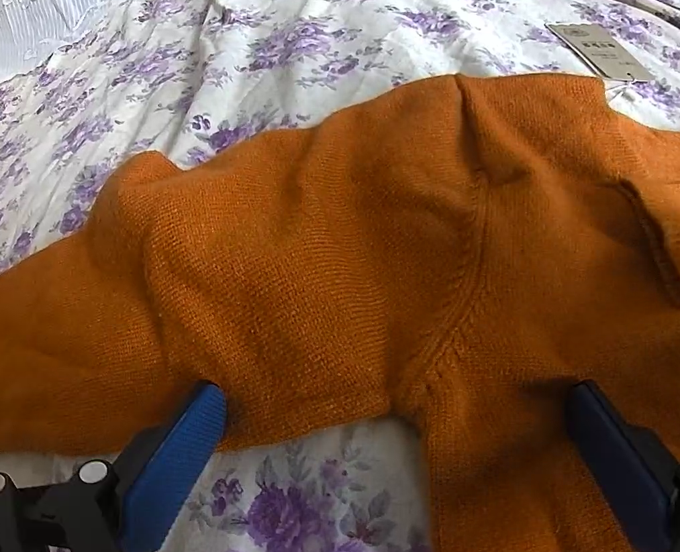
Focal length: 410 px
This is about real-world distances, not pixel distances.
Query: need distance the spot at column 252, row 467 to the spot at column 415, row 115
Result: 13.8 centimetres
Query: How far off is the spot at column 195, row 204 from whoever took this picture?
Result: 12.4 centimetres
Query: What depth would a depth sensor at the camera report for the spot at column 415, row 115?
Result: 15.5 centimetres
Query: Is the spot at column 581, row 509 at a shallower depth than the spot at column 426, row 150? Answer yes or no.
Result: yes
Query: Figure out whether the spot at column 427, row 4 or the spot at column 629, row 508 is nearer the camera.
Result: the spot at column 629, row 508
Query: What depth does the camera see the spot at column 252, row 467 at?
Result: 9.7 centimetres
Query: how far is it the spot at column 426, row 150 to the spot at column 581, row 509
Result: 12.8 centimetres
